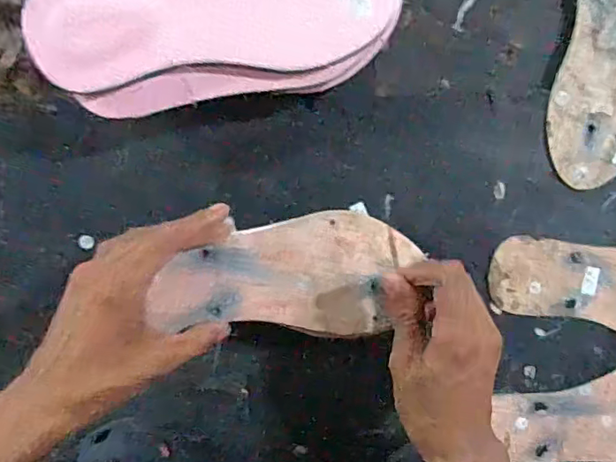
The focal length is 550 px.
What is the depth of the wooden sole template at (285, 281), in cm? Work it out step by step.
Opposite edges: (180, 253), (420, 260)
Physical size ~ 18.5 cm
Size in the image = sqrt((420 - 180)**2 + (260 - 253)**2) = 240 px
Depth = focal length * physical size / size in the image = 550 * 18.5 / 240 = 42.4 cm
